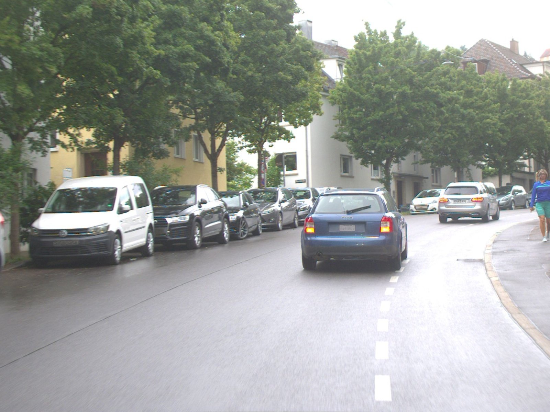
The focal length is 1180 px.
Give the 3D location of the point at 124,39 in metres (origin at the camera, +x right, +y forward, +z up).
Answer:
(-3.27, 25.65, 3.60)

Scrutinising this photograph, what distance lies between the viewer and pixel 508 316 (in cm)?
1391

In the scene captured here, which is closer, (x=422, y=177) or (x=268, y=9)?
(x=268, y=9)

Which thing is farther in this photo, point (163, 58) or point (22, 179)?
point (163, 58)

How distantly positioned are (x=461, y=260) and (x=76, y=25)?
983 centimetres

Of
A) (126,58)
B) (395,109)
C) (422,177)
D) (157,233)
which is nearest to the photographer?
(157,233)

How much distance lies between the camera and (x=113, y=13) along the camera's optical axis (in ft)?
81.8

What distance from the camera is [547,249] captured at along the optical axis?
23.7 meters

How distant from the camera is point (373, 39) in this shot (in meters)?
65.9

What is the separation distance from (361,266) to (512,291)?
496 centimetres

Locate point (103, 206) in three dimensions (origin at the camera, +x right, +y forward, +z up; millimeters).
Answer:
(-3492, 23961, -4)

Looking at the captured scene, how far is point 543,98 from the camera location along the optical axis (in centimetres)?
7817

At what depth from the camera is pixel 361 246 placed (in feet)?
63.4

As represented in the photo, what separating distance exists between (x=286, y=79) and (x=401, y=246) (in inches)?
841

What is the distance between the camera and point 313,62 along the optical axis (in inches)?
1637

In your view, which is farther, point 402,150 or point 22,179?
point 402,150

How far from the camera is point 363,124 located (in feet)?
209

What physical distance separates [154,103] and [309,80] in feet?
33.3

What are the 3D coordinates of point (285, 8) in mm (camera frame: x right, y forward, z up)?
(362, 41094, 6851)

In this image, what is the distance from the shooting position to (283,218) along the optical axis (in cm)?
3909

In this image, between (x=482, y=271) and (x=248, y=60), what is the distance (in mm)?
22357

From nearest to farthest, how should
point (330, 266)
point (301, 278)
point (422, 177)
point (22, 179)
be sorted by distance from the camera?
point (301, 278) < point (330, 266) < point (22, 179) < point (422, 177)

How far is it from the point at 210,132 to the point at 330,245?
23371 millimetres
